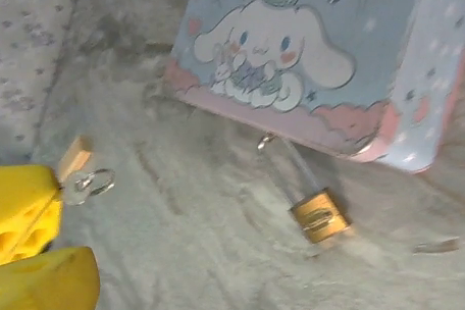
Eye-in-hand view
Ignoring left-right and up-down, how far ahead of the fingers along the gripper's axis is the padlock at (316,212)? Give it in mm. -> about 120 mm
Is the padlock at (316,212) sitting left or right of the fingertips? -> right
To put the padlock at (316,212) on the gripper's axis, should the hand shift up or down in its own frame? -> down
